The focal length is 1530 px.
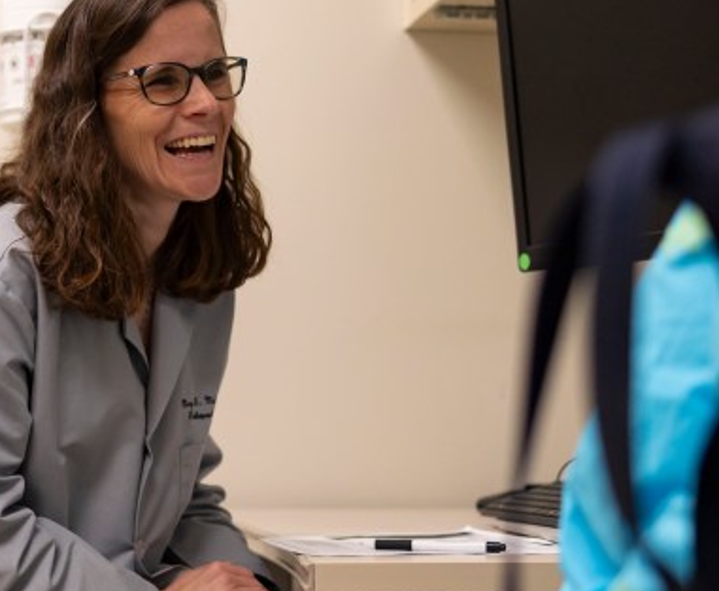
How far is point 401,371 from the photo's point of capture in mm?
2529

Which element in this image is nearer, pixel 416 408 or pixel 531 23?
pixel 531 23

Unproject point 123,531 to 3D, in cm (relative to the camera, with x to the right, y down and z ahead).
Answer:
(-28, 28, 179)

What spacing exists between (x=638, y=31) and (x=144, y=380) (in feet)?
2.41

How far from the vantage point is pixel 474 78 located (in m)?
2.57

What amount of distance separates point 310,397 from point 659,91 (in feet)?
2.86

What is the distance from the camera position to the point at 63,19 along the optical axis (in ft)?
6.13

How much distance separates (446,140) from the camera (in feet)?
8.40

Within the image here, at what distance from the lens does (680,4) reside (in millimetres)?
1830

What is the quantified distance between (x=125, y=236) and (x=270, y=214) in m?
0.71

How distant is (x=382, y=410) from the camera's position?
2520 millimetres

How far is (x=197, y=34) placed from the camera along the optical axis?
189 centimetres

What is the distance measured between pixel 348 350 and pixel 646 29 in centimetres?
84

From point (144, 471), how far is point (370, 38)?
3.31 feet

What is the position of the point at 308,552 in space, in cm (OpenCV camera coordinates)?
(-6, 29, 169)

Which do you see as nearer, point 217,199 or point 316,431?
point 217,199

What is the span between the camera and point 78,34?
1.84 m

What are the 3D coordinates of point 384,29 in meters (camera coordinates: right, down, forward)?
(0.04, -0.44, 2.54)

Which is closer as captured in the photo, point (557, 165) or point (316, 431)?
point (557, 165)

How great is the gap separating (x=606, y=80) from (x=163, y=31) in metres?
0.56

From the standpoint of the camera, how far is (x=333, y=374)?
2.51 meters
